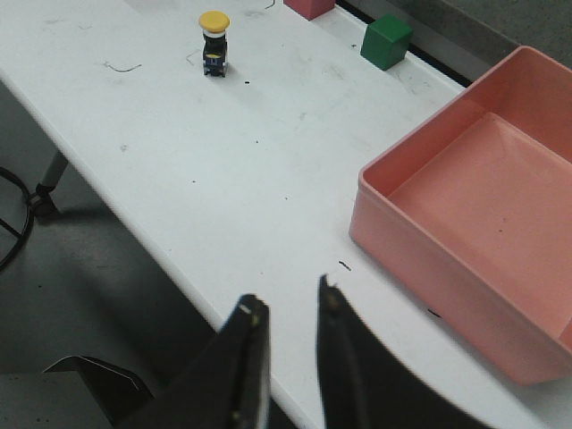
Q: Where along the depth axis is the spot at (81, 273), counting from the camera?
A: 1.244 meters.
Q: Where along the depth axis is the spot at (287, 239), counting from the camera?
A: 0.468 meters.
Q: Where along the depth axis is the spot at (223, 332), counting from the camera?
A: 0.090 meters.
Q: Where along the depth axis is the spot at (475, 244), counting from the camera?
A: 0.479 meters.
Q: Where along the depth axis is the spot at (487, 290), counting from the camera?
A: 0.350 meters.
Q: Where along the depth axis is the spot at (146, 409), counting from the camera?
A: 0.066 meters.
